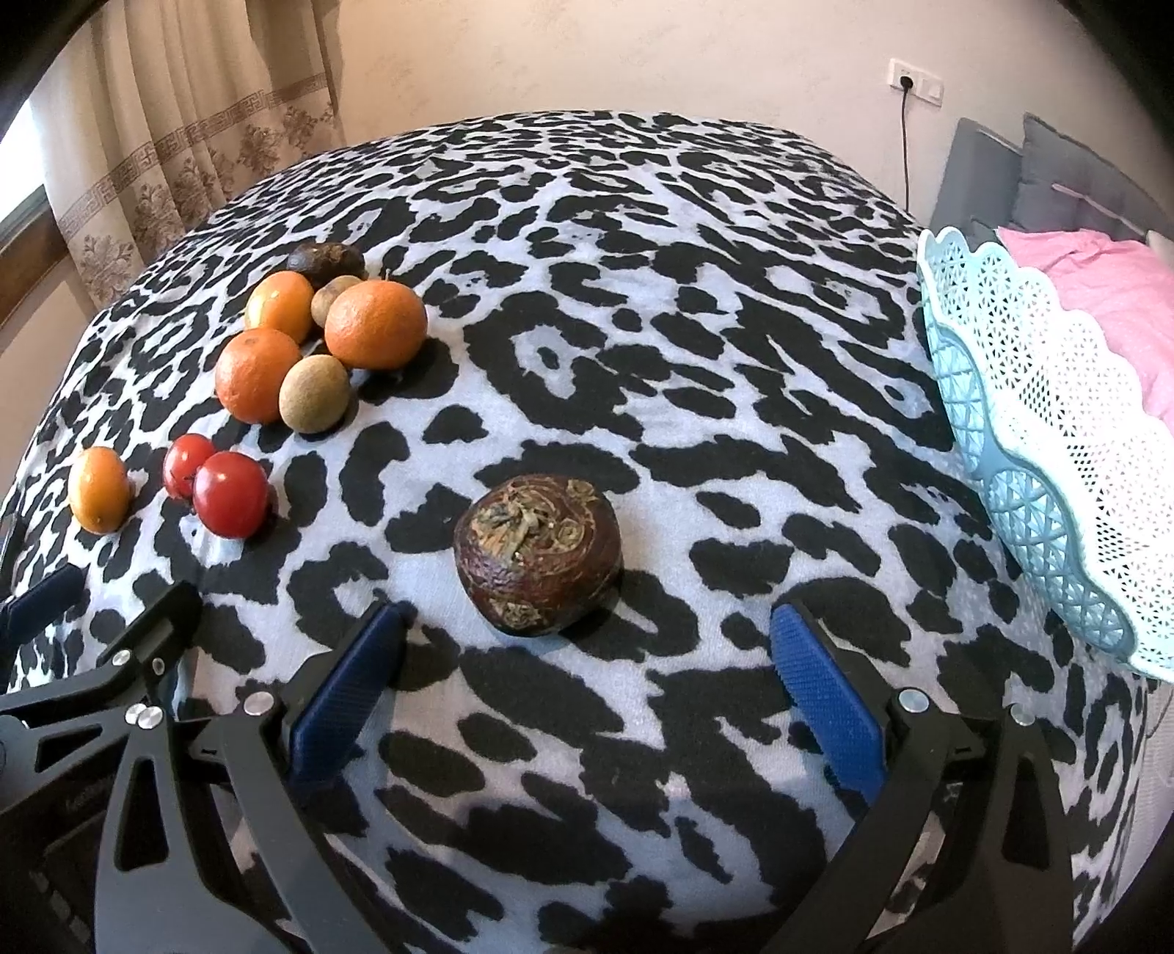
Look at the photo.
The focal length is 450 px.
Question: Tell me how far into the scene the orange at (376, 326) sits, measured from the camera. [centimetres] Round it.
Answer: ~14 cm

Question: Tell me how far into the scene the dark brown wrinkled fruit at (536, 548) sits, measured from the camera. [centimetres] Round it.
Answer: ~10 cm

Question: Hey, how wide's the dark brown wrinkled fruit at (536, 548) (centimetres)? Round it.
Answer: ~4 cm

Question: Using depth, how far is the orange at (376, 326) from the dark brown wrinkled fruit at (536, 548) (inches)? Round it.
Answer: ~4 in

